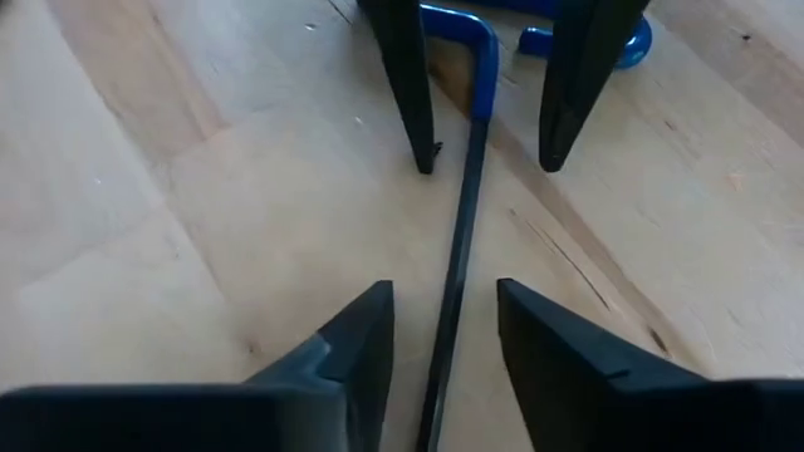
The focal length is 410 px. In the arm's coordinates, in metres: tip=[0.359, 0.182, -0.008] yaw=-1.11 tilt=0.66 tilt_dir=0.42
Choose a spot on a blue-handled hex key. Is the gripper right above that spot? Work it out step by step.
Blue-handled hex key: at (459, 239)
Spot straight below the gripper: (447, 297)
Offset right in the image ≈ 0.004 m
Offset up in the image ≈ 0.017 m
Image right, in the arm's axes = (cos(yaw), sin(yaw)) = (cos(-1.11), sin(-1.11)) = (0.445, -0.896)
Image up, in the arm's axes = (-sin(yaw), cos(yaw)) = (0.896, 0.445)
Move = offset right × image right + offset up × image up = 0.004 × (0.445, -0.896) + 0.017 × (0.896, 0.445) = (0.017, 0.004) m
New position = tip + move = (0.359, 0.182) + (0.017, 0.004) = (0.376, 0.186) m
Distance to move = √(0.017² + 0.004²) = 0.017 m
Lined up (within 0.02 m)? 0.017 < 0.02, so yes
